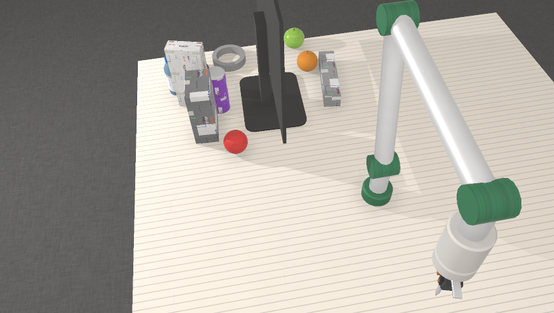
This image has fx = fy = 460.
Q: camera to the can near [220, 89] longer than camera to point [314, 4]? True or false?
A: False
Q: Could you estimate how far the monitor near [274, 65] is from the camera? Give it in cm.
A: 103.8
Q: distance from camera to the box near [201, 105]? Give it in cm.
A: 112.7
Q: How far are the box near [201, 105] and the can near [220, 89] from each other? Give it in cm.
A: 11.9
